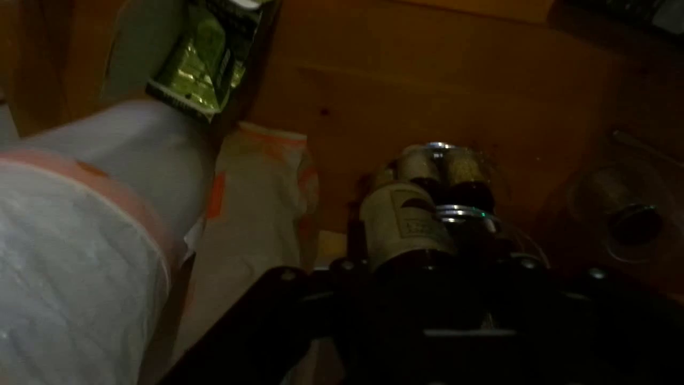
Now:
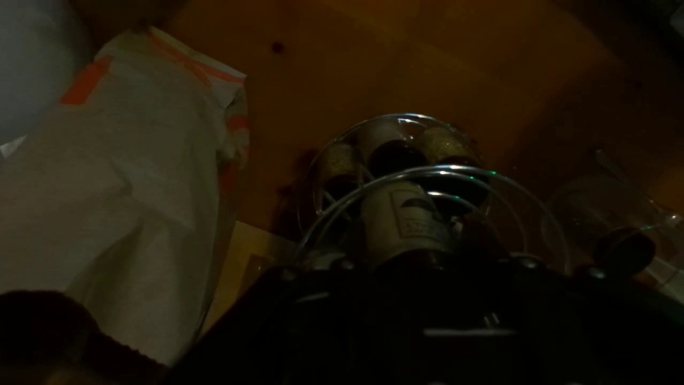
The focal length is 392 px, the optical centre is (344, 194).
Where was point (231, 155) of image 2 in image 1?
[304, 210]
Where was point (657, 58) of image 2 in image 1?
[656, 44]
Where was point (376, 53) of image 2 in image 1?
[398, 98]
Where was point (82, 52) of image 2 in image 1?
[202, 148]
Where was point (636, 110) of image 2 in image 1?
[647, 91]
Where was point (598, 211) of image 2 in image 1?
[613, 189]
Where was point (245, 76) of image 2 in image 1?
[306, 137]
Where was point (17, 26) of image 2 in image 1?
[169, 152]
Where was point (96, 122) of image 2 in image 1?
[228, 229]
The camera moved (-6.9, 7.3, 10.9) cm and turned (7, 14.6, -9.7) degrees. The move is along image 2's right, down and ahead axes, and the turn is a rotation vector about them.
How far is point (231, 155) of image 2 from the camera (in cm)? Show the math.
In image 1: (304, 210)
Lens distortion: small
With the camera's turn undone = (304, 210) rotated by (-7, -14.6, 9.7) degrees = (191, 245)
Parallax in y = 245 - 155 = 90 px
Pixels from centre = 245 - 194 = 51 px
Depth = (focal length * move down - pixels from centre * move ahead) / parallax = (392 * 7.3 - 51 * 10.9) / 90 = (2861.6 - 555.9) / 90 = 2305.7 / 90 = 25.6 cm
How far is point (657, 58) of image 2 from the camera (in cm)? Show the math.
In image 1: (656, 44)
Lens distortion: small
With the camera's turn undone = (656, 44) rotated by (-7, -14.6, 9.7) degrees = (525, 151)
Parallax in x = 525 - 657 = -132 px
Pixels from centre = 525 - 344 = 181 px
Depth = (focal length * move right - pixels from centre * move ahead) / parallax = (392 * (-6.9) - 181 * 10.9) / (-132) = (-2704.8 - 1972.9) / (-132) = -4677.7 / (-132) = 35.4 cm
